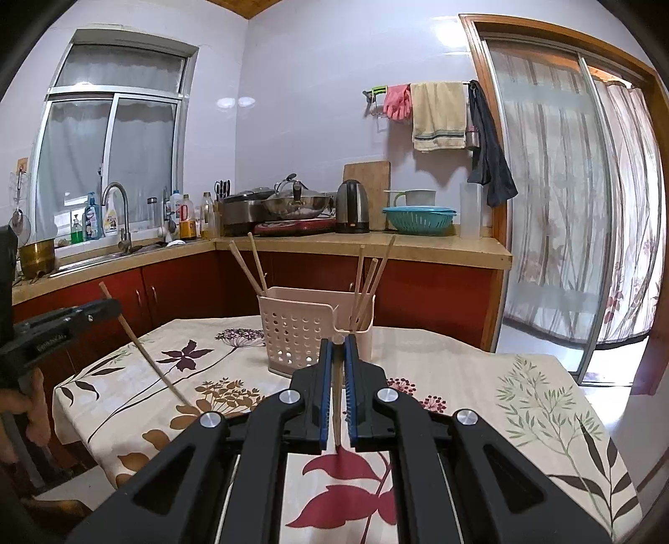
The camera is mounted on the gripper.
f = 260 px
Work out whether the utensil basket at x=297, y=331 or pixel x=241, y=178 is the more distant one.
Answer:
pixel x=241, y=178
Which is the far one, pixel x=132, y=224 or pixel x=468, y=288?
Answer:
pixel x=132, y=224
From the camera, how far is pixel x=235, y=141 (centimeters)? A rough figure will do. Digits only.
Answer:
166
In this picture, how far from the camera is pixel x=527, y=316 (centimeters)? A rough figure will do. Digits only.
Answer:
114
